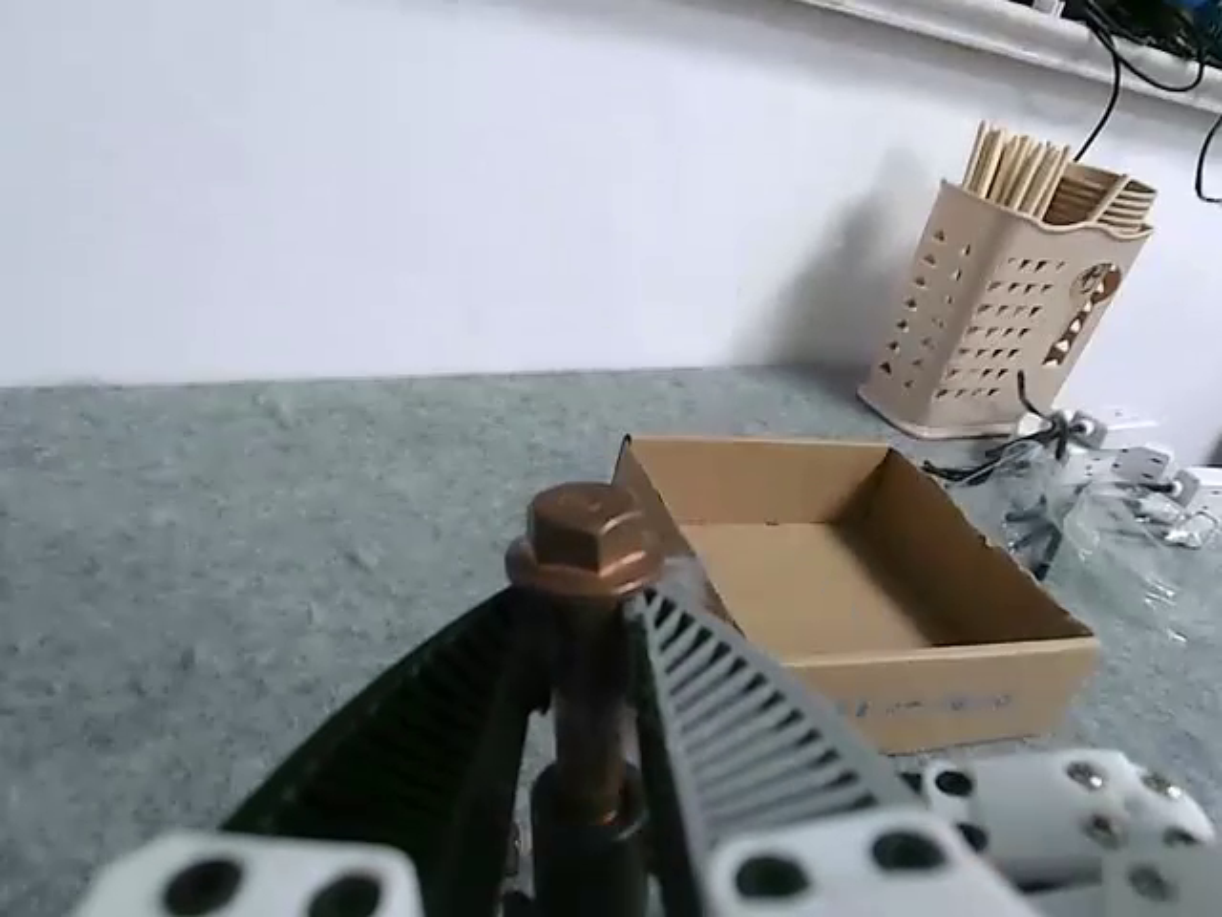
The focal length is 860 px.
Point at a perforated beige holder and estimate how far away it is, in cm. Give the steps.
Location: (1022, 287)
Endpoints: (952, 436), (1040, 223)
Span in the image = sqrt((1040 - 952)**2 + (436 - 223)**2) = 230 px
Real span ~ 14.9 cm
Distance from the camera = focal length * real span / span in the image = 860 * 14.9 / 230 = 55.7 cm
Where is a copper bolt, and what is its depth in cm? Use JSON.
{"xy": [583, 545], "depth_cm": 11.1}
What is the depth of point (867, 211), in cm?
61.6
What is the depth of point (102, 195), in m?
0.381
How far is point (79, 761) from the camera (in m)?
0.245
